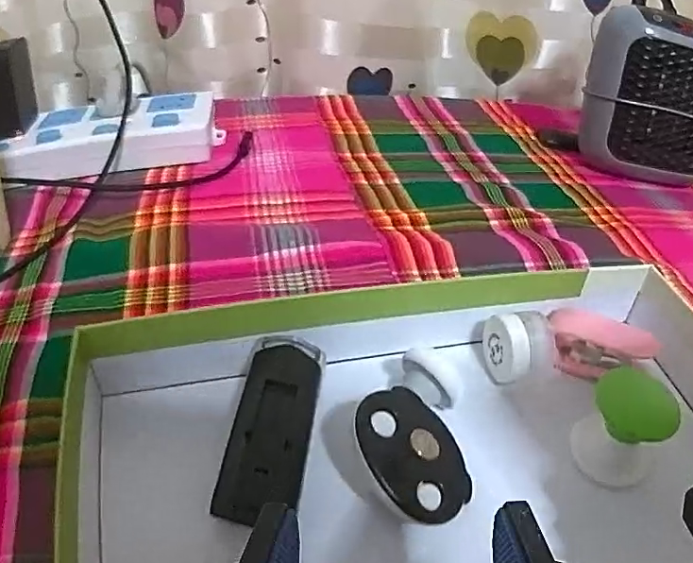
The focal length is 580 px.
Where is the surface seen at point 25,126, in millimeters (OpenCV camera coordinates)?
(-226, -117, 358)

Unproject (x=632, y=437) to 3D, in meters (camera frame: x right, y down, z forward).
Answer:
(0.094, 0.049, 0.170)

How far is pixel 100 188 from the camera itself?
1.039 ft

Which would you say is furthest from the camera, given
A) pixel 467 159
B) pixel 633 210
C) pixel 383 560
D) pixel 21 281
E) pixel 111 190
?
pixel 467 159

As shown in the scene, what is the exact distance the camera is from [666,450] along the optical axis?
198mm

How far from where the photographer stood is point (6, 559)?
15.1 cm

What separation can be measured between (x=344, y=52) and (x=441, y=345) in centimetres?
34.6

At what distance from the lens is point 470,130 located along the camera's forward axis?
1.464ft

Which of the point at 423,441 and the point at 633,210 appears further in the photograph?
the point at 633,210

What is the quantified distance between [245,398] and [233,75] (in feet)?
1.253

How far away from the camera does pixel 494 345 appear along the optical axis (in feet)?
0.727

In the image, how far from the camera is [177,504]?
0.566 ft

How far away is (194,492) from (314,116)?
33.4 centimetres

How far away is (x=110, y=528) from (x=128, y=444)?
0.111ft

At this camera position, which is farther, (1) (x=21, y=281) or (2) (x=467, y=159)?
(2) (x=467, y=159)

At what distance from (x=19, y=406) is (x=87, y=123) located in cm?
23.6

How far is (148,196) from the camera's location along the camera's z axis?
33.2 centimetres

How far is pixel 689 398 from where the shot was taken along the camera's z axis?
0.216 metres

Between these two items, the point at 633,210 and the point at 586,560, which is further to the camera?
the point at 633,210

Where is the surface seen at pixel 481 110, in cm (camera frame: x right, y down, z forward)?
(11.4, -15.2, 48.6)

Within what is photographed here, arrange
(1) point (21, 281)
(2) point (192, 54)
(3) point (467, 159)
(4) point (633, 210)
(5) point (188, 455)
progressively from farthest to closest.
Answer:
(2) point (192, 54) → (3) point (467, 159) → (4) point (633, 210) → (1) point (21, 281) → (5) point (188, 455)

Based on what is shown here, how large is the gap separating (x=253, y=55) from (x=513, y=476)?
423 millimetres

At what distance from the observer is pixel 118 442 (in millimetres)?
190
